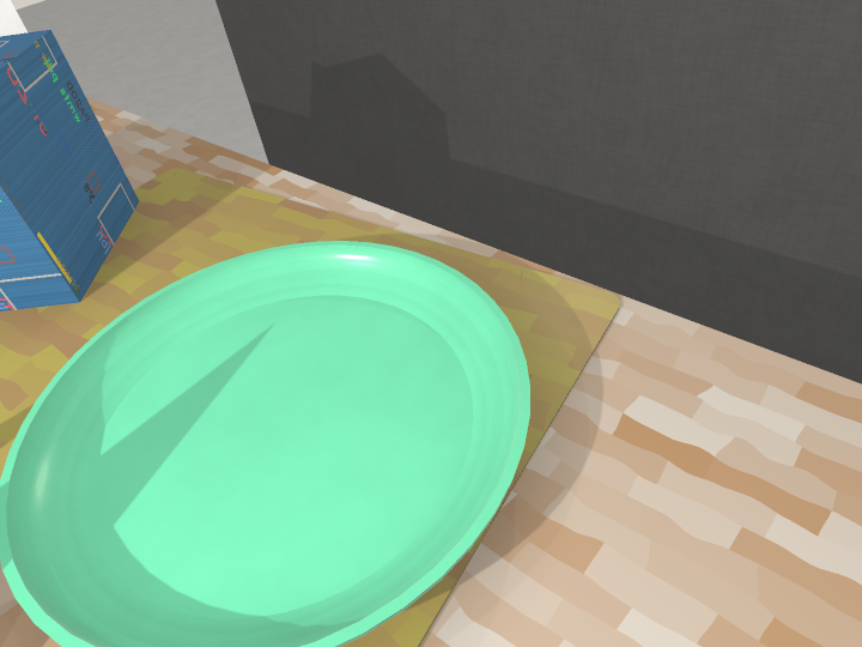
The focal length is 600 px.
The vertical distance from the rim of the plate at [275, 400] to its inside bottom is 0.023 m.
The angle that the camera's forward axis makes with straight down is 47°.
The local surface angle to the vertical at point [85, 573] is 61°.
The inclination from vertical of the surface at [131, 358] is 58°.
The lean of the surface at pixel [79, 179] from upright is 0°.
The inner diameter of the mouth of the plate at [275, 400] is 0.262 m.
